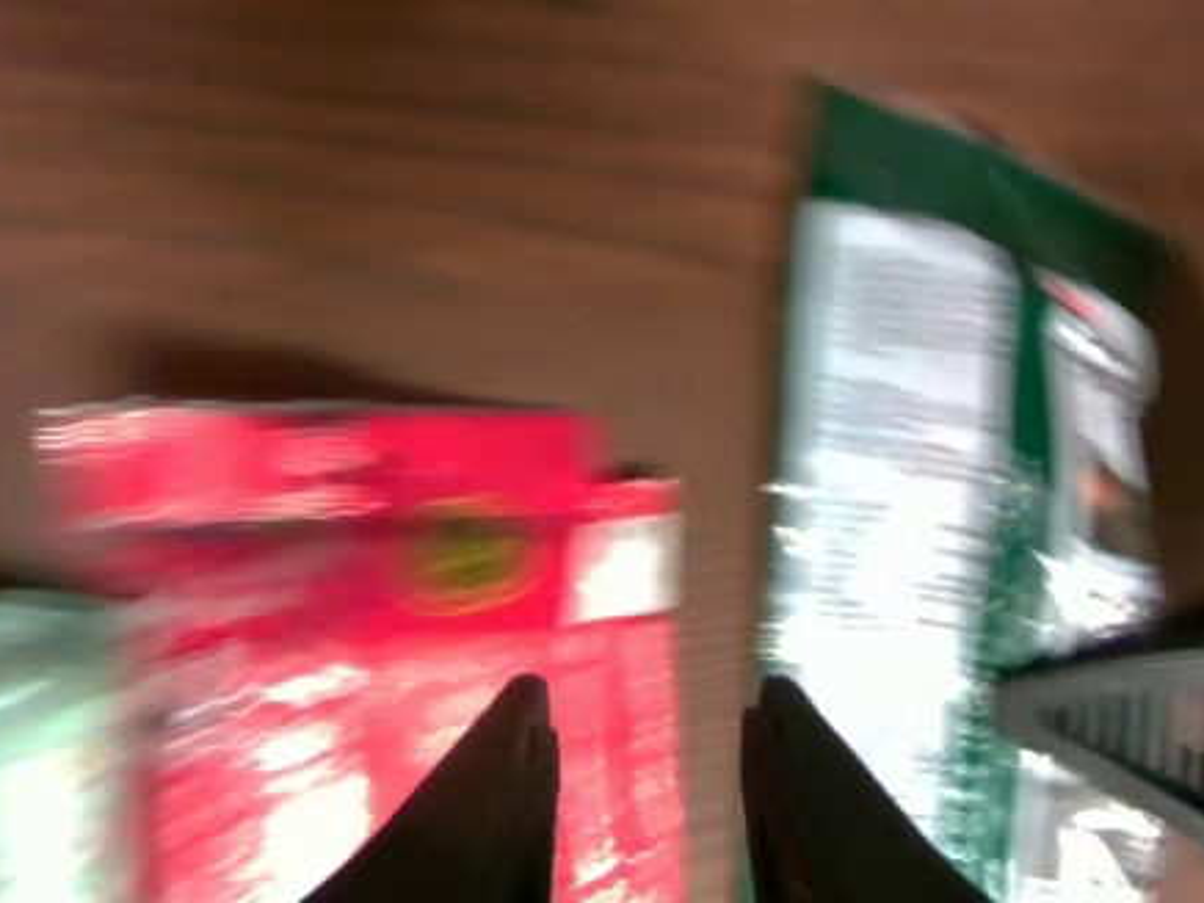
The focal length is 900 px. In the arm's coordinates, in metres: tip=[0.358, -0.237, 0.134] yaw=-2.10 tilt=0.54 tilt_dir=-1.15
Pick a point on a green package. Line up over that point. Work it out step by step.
Green package: at (970, 352)
Going straight down, the gripper lands at: (464, 533)
Offset right in the image ≈ 0.157 m
Offset up in the image ≈ 0.048 m
Image right, in the arm's axes = (cos(yaw), sin(yaw)) = (cos(-2.10), sin(-2.10)) = (-0.505, -0.863)
Image up, in the arm's axes = (-sin(yaw), cos(yaw)) = (0.863, -0.505)
Move = offset right × image right + offset up × image up = 0.157 × (-0.505, -0.863) + 0.048 × (0.863, -0.505) = (-0.038, -0.160) m
Goal = tip + move = (0.358, -0.237) + (-0.038, -0.160) = (0.320, -0.397) m
Distance to move = √((-0.038)² + (-0.160)²) = 0.164 m
Lined up before the move (within 0.02 m)? 0.164 ≥ 0.02, so no
